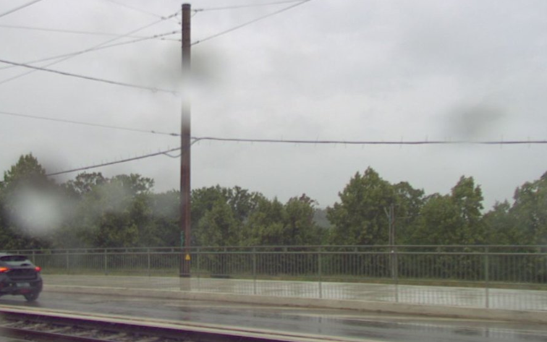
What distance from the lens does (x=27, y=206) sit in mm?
58966

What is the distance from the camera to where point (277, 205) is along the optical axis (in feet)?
222

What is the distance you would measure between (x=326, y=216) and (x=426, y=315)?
52.8 m

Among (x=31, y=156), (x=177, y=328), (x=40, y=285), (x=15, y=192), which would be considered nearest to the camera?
(x=177, y=328)

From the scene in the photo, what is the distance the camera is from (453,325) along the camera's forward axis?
15103 mm

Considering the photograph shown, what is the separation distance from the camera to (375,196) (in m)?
66.8

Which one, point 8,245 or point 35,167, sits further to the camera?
point 35,167

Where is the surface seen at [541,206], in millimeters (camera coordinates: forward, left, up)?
(71305, -27088, -3859)

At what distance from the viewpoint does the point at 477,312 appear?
586 inches

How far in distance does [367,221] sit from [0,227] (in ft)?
127

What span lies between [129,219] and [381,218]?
27404 millimetres

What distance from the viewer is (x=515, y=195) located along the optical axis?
247 feet

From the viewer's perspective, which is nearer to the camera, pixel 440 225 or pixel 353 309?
pixel 353 309

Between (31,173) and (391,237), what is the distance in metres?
36.5

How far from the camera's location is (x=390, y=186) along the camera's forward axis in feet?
228

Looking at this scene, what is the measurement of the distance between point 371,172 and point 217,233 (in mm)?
25544

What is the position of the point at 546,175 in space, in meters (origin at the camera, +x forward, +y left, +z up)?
(73.30, -28.20, -0.84)

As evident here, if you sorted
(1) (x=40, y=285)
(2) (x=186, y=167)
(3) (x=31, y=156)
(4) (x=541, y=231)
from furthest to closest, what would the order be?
(4) (x=541, y=231) > (3) (x=31, y=156) > (2) (x=186, y=167) > (1) (x=40, y=285)

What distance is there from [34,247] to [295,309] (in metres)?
49.5

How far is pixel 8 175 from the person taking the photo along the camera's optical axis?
2395 inches

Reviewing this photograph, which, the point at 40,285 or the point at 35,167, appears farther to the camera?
the point at 35,167

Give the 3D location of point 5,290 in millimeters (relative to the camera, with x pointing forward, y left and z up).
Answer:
(15651, 7267, -3122)

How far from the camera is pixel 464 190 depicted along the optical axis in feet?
235
